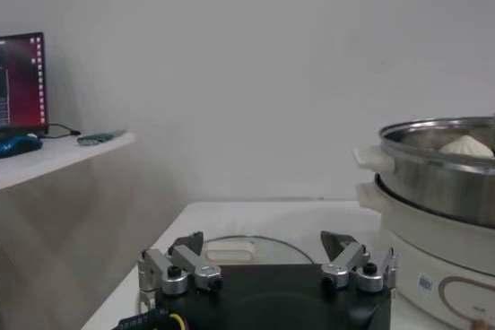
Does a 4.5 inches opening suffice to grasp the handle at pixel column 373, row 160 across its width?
yes
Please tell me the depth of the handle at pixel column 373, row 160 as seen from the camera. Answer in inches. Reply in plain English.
Roughly 15.3 inches from the viewpoint.
